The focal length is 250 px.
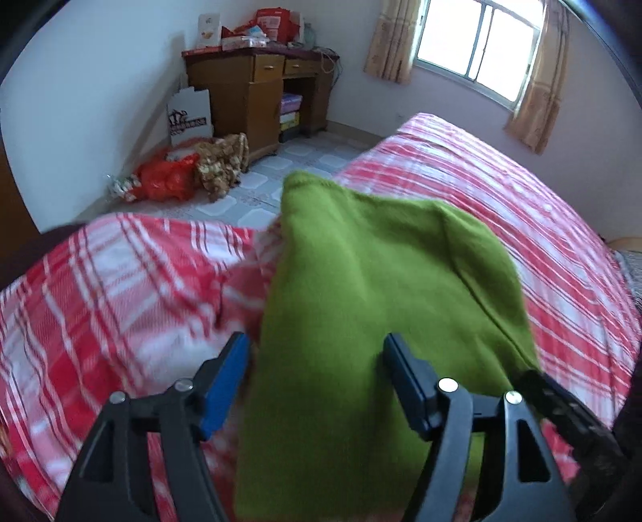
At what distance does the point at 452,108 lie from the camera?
1.446 m

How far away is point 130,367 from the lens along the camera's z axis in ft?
0.380

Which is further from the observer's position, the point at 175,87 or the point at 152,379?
the point at 175,87

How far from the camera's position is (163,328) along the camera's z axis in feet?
0.457

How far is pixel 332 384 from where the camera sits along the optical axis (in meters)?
0.104

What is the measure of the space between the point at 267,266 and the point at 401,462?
16.6cm

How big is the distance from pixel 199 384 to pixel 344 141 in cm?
227.7

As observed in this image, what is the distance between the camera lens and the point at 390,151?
1.428ft

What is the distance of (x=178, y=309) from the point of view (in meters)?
0.150

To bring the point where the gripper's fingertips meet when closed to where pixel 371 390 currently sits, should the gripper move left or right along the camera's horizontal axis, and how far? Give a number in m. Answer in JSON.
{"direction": "right", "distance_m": 0.028}

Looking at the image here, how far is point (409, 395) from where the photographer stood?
78 mm

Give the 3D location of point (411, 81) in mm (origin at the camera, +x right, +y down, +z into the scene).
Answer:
(806, -1580, 1443)

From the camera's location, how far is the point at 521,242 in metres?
0.308

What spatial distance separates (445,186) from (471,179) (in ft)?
0.469

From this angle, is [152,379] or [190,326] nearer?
[152,379]

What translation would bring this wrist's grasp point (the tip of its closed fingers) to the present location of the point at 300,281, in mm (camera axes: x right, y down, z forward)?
(-7, -30, 3)

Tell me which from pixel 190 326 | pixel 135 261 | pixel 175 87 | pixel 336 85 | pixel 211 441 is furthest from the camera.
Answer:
pixel 336 85

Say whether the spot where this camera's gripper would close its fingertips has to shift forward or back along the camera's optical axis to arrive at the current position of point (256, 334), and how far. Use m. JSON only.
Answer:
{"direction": "forward", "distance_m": 0.023}

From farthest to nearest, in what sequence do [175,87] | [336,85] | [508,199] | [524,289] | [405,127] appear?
[336,85]
[175,87]
[405,127]
[508,199]
[524,289]

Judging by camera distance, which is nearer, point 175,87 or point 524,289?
point 524,289

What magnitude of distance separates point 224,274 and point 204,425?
0.525 ft

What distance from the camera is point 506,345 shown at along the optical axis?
0.421ft

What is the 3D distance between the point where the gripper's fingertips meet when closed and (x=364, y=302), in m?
0.035

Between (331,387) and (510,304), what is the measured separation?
0.158 m

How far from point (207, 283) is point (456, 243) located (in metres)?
0.210

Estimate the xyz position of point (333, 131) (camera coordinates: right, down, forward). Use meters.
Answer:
(0.192, -1.356, 2.064)

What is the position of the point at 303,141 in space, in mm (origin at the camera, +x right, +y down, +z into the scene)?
(-86, -1083, 1824)
